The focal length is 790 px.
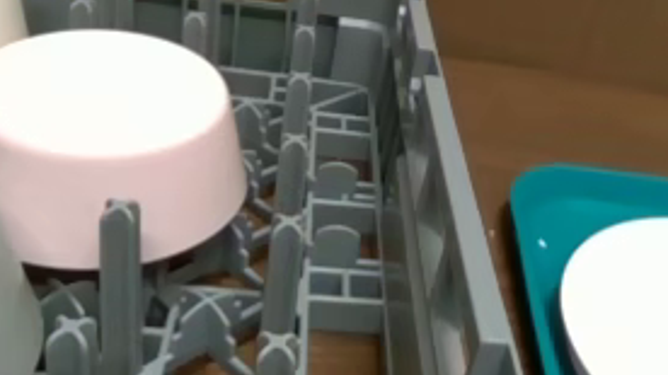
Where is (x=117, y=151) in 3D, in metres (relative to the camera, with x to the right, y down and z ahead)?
(-0.074, -0.013, 0.278)

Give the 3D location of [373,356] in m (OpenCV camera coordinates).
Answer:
(0.018, 0.072, 0.340)

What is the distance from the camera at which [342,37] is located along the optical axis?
0.490m

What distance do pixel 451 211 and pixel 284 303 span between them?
63mm

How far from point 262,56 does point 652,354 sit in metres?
0.294

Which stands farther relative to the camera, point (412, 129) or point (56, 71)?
point (412, 129)

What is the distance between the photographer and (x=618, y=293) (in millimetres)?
372

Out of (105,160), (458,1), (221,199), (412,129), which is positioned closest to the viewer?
(105,160)

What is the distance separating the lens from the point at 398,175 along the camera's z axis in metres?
0.352

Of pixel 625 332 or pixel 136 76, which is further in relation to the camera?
pixel 625 332

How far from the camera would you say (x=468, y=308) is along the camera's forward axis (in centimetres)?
22.3

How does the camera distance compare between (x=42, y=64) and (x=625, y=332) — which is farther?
(x=625, y=332)

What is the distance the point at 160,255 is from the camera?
0.297 metres

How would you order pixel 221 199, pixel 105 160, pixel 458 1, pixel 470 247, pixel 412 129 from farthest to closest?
pixel 458 1 > pixel 412 129 > pixel 221 199 > pixel 105 160 > pixel 470 247

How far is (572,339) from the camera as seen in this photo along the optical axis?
0.335 meters

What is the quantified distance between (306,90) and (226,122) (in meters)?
0.147

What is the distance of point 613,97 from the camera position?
59.4 cm

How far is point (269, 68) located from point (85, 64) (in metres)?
0.202

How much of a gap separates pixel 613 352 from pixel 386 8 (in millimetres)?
246

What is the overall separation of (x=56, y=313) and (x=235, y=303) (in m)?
0.063

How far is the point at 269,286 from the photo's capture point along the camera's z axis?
0.867 feet

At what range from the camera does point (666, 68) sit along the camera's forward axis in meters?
0.614

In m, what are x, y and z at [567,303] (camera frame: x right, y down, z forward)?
(0.106, 0.053, 0.352)
